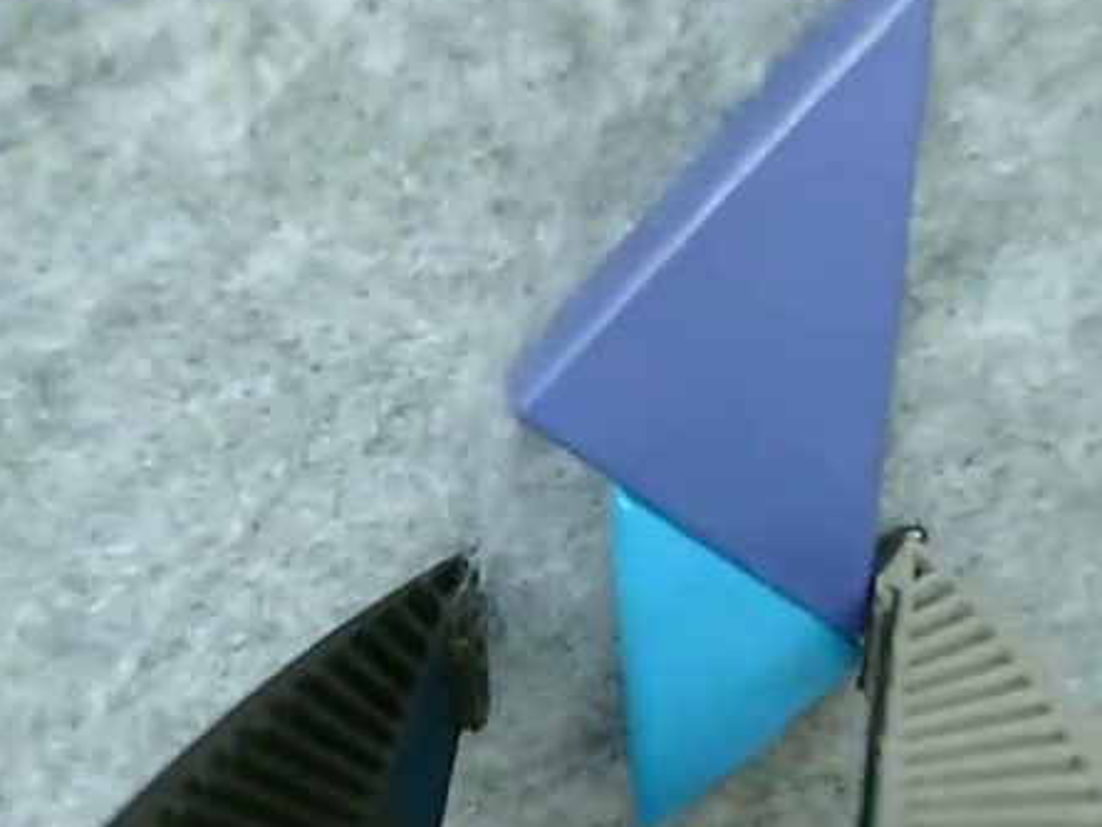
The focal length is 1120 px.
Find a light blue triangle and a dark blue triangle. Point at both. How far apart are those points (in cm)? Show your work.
Light blue triangle: at (709, 669), depth ≈ 11.3 cm
Dark blue triangle: at (759, 345), depth ≈ 9.4 cm
Difference in the image plane ≈ 3.2 cm
Depth difference = 11.3 - 9.4 = 1.9 cm
Straight-line distance = √(difference in the image plane² + depth difference²) = √(3.2² + 1.9²) = 3.7 cm
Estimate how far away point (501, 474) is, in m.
0.111
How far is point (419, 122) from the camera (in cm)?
9.3
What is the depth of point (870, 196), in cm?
8.9
